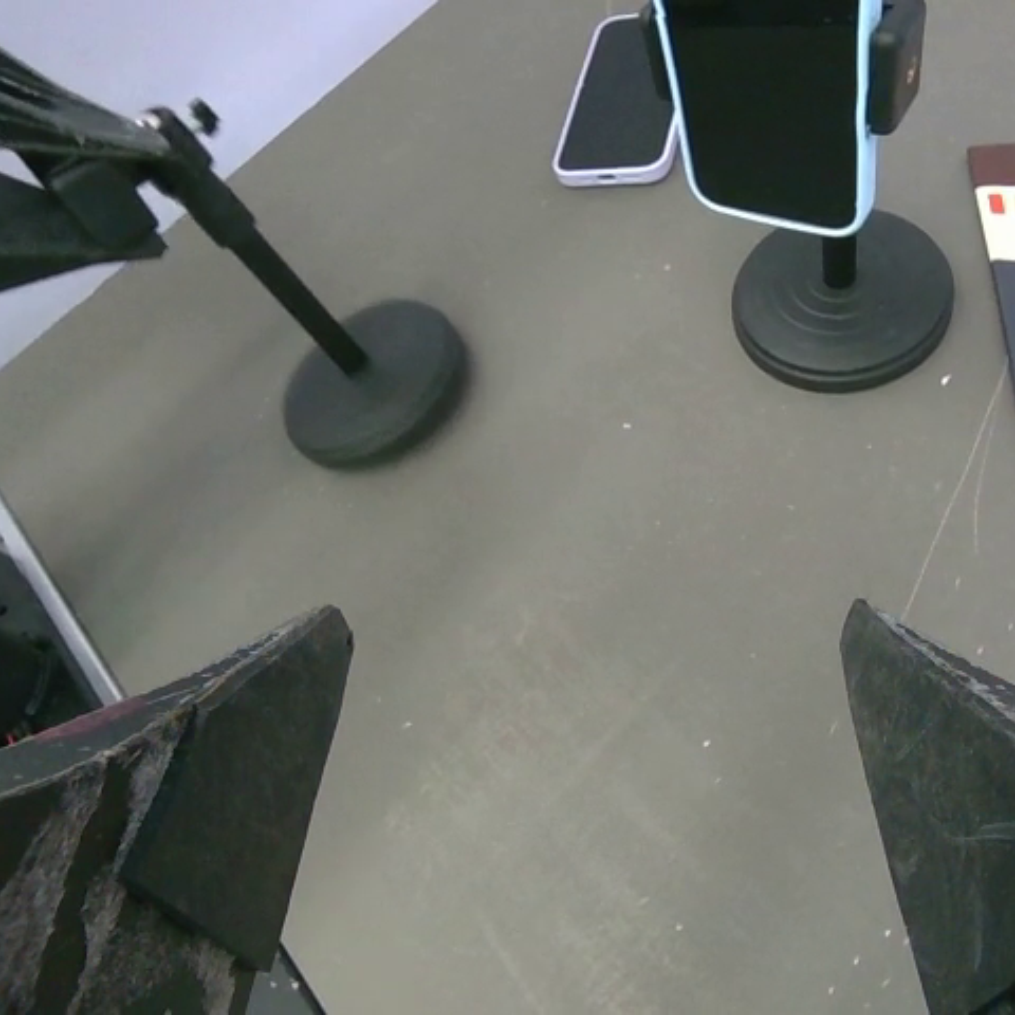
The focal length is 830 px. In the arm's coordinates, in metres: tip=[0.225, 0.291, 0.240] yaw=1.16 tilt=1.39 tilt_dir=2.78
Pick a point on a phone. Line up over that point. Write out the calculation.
Phone: pixel (770, 75)
Where the gripper would land: (726, 825)
Gap right in the picture: about 0.048 m
Gap up in the picture: about 0.208 m
Picture right, in the arm's axes = (cos(yaw), sin(yaw)) = (cos(1.16), sin(1.16)) = (0.399, 0.917)
Picture up, in the arm's axes = (-sin(yaw), cos(yaw)) = (-0.917, 0.399)
Move = gap right * picture right + gap up * picture up = 0.048 * (0.399, 0.917) + 0.208 * (-0.917, 0.399) = (-0.172, 0.127) m
Goal = tip + move = (0.225, 0.291) + (-0.172, 0.127) = (0.053, 0.418) m
Distance to move = sqrt((-0.172)^2 + 0.127^2) = 0.214 m
Lined up already (within 0.02 m)? 0.214 >= 0.02, so no
